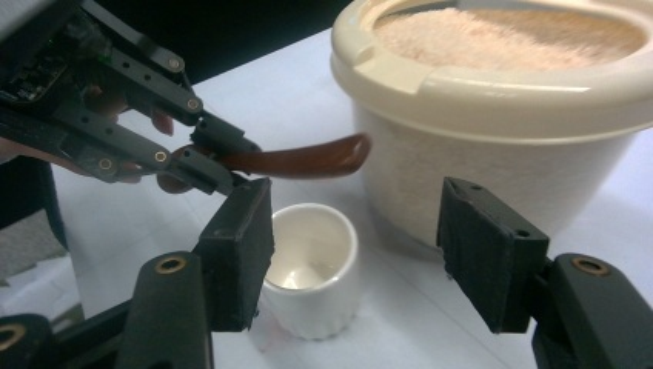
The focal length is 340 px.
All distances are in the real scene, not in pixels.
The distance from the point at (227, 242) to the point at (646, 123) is 17.5cm.
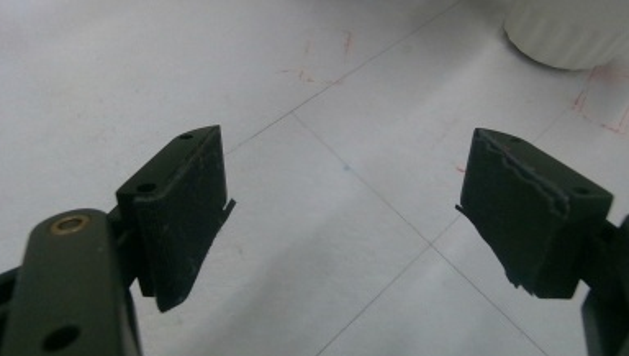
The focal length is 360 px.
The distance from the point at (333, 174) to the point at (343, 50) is 8.2cm.
